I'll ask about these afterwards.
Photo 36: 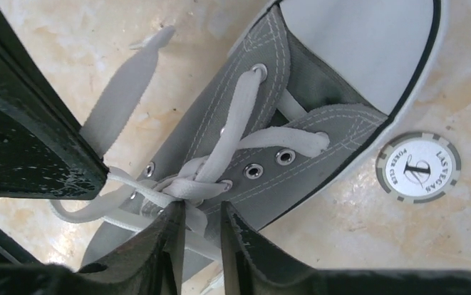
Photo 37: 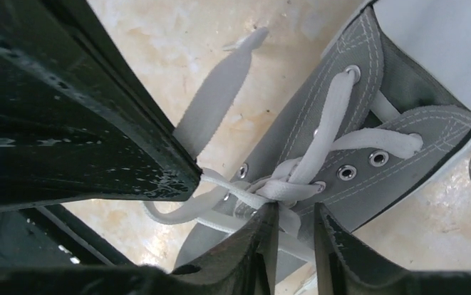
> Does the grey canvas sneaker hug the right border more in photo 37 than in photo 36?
yes
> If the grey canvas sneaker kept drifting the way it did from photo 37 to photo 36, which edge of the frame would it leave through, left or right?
left
